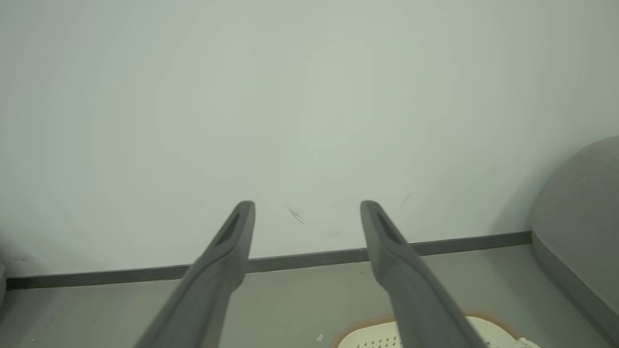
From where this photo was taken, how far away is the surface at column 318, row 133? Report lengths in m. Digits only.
0.500

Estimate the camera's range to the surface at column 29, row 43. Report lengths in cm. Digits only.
40.7

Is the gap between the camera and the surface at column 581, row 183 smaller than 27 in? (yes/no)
yes

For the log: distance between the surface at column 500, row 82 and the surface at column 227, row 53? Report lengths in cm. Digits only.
46.9

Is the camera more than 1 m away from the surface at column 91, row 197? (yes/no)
no

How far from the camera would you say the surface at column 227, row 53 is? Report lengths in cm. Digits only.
42.6

